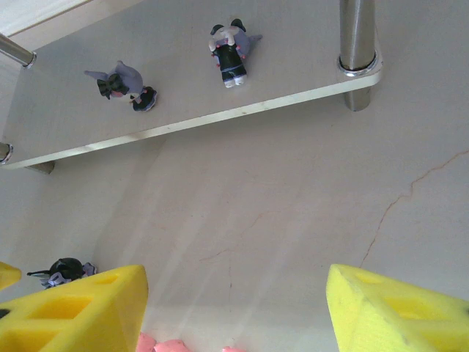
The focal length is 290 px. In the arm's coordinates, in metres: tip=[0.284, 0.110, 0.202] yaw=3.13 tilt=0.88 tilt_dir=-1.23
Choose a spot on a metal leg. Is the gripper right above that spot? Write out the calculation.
Metal leg: pixel (357, 59)
Spot straight below the gripper: (316, 278)
Offset right in the picture ≈ 0.055 m
Offset up in the picture ≈ 0.160 m
Picture right, in the arm's axes = (cos(yaw), sin(yaw)) = (cos(3.13), sin(3.13)) = (-1.000, 0.012)
Picture up, in the arm's axes = (-sin(yaw), cos(yaw)) = (-0.012, -1.000)
Move = offset right × picture right + offset up × picture up = 0.055 × (-1.000, 0.012) + 0.160 × (-0.012, -1.000) = (-0.057, -0.159) m
New position = tip + move = (0.284, 0.110) + (-0.057, -0.159) = (0.227, -0.049) m
Distance to move = √((-0.057)² + (-0.159)²) = 0.169 m
Lined up (within 0.02 m)? 0.169 ≥ 0.02, so no
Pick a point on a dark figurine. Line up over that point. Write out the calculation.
Dark figurine: pixel (122, 83)
Spot straight below the gripper: (316, 278)
Offset right in the picture ≈ -0.147 m
Offset up in the picture ≈ 0.170 m
Picture right, in the arm's axes = (cos(yaw), sin(yaw)) = (cos(3.13), sin(3.13)) = (-1.000, 0.012)
Picture up, in the arm's axes = (-sin(yaw), cos(yaw)) = (-0.012, -1.000)
Move = offset right × picture right + offset up × picture up = -0.147 × (-1.000, 0.012) + 0.170 × (-0.012, -1.000) = (0.145, -0.172) m
New position = tip + move = (0.284, 0.110) + (0.145, -0.172) = (0.429, -0.062) m
Distance to move = √(0.145² + (-0.172)²) = 0.225 m
Already lined up (within 0.02 m)? 0.225 ≥ 0.02, so no
